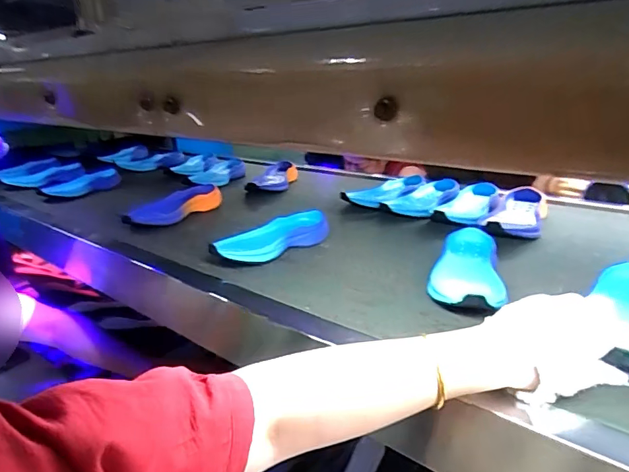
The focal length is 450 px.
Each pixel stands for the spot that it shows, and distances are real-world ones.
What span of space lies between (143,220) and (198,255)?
24.1 cm

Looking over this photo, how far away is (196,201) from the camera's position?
0.981 metres

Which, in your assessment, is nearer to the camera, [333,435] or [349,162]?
[333,435]

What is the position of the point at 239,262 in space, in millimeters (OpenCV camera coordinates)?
(-118, 41, 691)

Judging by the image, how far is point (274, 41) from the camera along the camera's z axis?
1.043 feet

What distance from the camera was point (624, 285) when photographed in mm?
567

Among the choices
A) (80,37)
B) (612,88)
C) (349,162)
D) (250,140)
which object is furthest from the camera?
(349,162)

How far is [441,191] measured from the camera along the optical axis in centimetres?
103.3

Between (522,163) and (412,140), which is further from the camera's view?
(412,140)

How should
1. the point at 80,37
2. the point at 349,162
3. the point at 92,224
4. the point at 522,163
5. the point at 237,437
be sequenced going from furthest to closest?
the point at 349,162, the point at 92,224, the point at 80,37, the point at 237,437, the point at 522,163

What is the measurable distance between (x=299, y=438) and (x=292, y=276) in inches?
13.70

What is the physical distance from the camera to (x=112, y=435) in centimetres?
22.1

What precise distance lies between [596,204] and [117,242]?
98.1 centimetres

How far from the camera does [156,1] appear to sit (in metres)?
0.976

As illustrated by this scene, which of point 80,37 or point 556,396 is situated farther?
point 80,37

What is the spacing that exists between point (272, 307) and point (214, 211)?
511mm

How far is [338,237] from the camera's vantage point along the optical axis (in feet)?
2.742

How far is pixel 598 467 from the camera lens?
617mm

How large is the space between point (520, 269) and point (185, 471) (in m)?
0.618

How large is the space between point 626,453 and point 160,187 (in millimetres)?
1187

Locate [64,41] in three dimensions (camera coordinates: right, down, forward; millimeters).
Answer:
(-295, -228, 514)

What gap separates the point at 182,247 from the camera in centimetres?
77.6

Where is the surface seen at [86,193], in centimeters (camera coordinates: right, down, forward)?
(-64.8, -12.1, 123.9)
